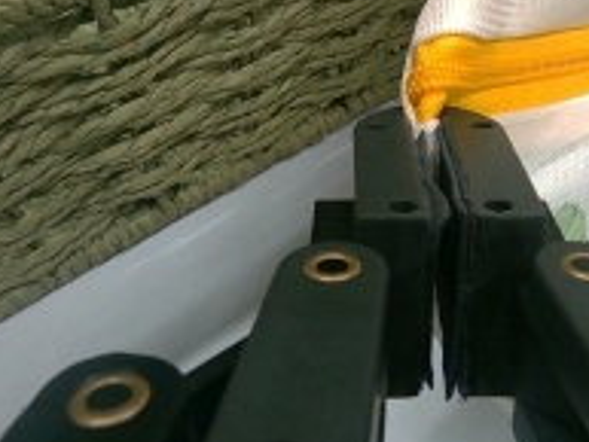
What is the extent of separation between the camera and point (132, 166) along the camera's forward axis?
14.2 centimetres

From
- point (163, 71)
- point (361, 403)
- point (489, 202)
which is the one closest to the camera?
point (361, 403)

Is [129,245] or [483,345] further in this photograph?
[129,245]

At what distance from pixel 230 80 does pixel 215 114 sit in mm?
10

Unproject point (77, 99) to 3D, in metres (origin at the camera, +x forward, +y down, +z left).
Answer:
(0.121, -0.022, 0.037)

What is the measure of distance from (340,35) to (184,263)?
0.214ft

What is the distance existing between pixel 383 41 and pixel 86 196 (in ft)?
0.261

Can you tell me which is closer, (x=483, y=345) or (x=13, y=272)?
(x=483, y=345)

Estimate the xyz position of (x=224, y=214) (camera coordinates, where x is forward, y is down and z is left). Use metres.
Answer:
(0.168, -0.002, 0.017)

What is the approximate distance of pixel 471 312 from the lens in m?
0.082

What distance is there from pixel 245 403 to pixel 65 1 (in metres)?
0.076

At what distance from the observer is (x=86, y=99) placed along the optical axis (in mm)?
122

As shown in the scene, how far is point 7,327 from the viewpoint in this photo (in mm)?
153

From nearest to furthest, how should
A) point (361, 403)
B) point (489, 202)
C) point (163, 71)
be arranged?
point (361, 403) → point (489, 202) → point (163, 71)

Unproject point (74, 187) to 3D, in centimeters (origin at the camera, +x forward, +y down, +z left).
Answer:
(13.7, -0.7, 4.3)

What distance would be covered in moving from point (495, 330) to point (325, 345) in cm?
2.9

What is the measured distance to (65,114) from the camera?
0.399ft

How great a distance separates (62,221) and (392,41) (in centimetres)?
8.9

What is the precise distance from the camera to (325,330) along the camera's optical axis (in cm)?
6.6

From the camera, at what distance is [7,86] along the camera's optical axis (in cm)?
11.3

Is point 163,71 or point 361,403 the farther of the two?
point 163,71

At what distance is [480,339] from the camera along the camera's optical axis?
0.271 feet

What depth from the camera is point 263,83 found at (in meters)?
0.147
